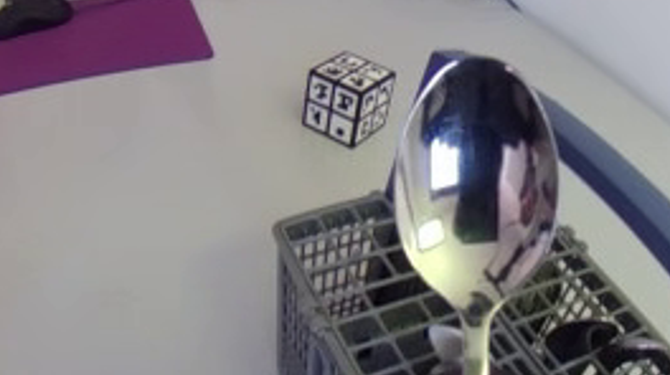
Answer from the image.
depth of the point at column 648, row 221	15.0 centimetres
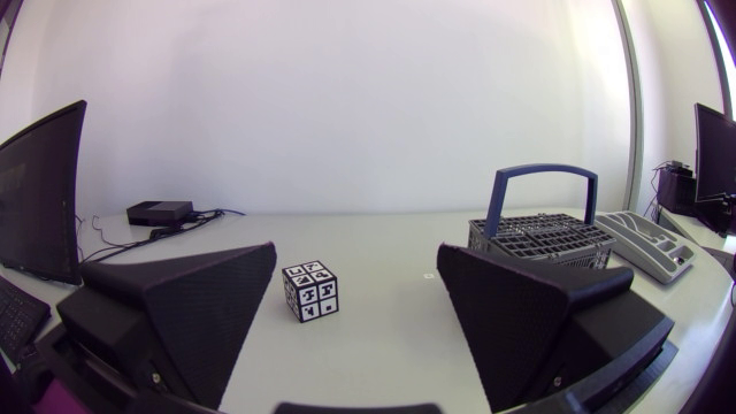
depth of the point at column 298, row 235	63.7 centimetres
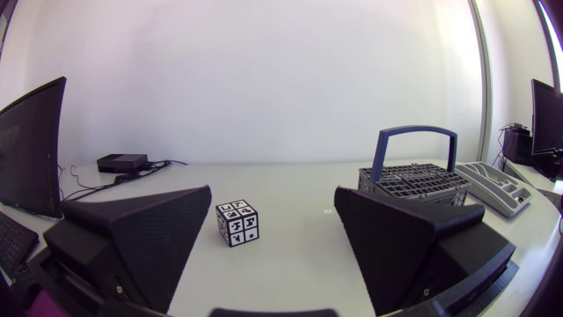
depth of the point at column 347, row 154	82.7 centimetres
